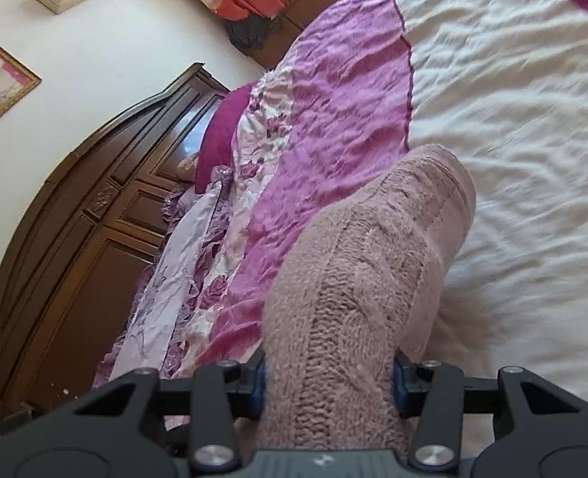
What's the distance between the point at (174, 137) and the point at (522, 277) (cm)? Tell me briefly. Just about 175.7 centimeters.
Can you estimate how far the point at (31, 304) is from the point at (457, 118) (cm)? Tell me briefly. About 134.8 centimeters apart.
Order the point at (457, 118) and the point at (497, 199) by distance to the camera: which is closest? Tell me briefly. the point at (497, 199)
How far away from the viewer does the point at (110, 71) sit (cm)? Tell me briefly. 168.5 centimeters from the camera.
